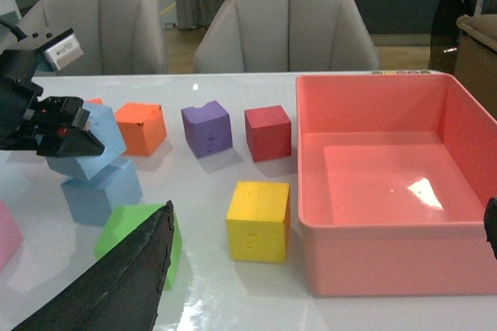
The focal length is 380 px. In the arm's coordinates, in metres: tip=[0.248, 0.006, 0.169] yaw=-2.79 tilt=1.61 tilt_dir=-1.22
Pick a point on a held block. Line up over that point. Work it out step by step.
Held block: at (107, 130)
Spot straight below the gripper: below the picture
Error right in the picture ~ -0.210 m
Error up in the picture ~ 0.291 m
Picture right, in the arm's axes = (cos(yaw), sin(yaw)) = (cos(-2.79), sin(-2.79)) = (-0.939, -0.344)
Picture up, in the arm's axes = (-sin(yaw), cos(yaw)) = (0.344, -0.939)
Move = error right * picture right + error up * picture up = -0.210 * (-0.939, -0.344) + 0.291 * (0.344, -0.939) = (0.297, -0.201) m
New position = tip + move = (0.248, 0.006) + (0.297, -0.201) = (0.545, -0.195) m
Length of the move = sqrt(0.297**2 + (-0.201)**2) = 0.359 m
Lined up before the move (within 0.02 m)? 0.359 >= 0.02, so no
